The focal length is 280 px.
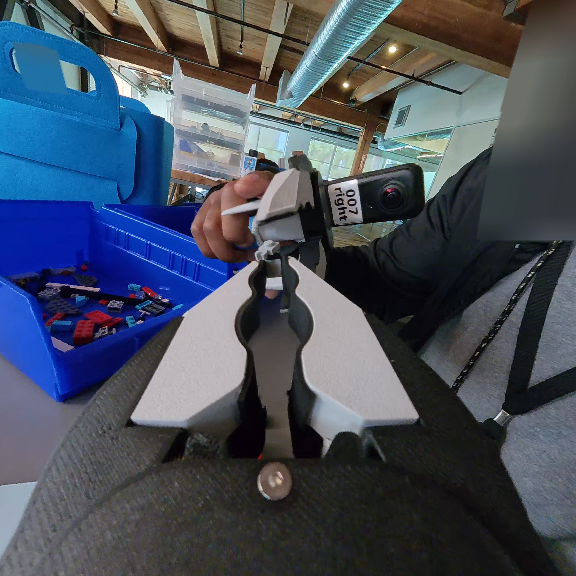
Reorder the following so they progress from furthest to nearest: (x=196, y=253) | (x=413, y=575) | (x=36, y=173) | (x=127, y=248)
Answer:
(x=36, y=173) → (x=127, y=248) → (x=196, y=253) → (x=413, y=575)

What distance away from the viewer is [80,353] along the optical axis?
20.6 cm

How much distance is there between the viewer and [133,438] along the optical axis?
0.193ft

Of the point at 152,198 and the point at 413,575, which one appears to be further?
the point at 152,198

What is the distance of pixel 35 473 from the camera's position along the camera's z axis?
0.17 m

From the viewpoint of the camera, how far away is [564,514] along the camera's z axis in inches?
8.63

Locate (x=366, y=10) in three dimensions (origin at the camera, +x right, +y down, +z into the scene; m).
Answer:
(0.672, -2.419, 2.516)

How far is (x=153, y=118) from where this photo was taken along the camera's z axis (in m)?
0.49

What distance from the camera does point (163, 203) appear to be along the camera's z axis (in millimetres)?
589

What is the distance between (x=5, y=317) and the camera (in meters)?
0.20

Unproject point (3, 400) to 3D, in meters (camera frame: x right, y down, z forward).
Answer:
(-0.223, 0.088, 0.208)

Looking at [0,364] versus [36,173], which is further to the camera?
[36,173]

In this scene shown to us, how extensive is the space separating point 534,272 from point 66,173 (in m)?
0.68

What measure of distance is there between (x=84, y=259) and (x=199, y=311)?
0.47 metres

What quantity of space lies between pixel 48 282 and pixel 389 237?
497mm

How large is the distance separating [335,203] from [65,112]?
0.49 metres

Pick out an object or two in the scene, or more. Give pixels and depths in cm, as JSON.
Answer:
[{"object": "blue felt bag", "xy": [47, 137], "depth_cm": 44.6}, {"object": "blue bin", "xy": [29, 337], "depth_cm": 19.3}]

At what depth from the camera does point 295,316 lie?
0.10 metres
